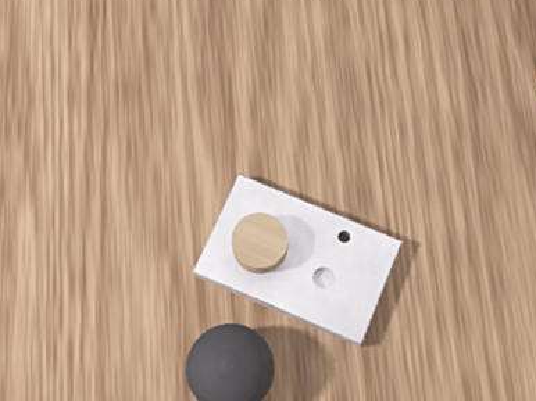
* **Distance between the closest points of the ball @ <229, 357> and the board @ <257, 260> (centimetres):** 1.5
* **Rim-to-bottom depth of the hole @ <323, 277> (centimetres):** 0.4
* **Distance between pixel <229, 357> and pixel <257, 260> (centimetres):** 4.5
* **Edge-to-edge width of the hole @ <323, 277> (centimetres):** 1.0
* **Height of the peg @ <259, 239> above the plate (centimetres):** 1.3
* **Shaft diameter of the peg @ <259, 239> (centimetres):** 2.4
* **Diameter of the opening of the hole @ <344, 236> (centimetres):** 0.6
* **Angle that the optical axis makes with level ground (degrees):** 74
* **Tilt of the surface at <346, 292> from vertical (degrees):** 90
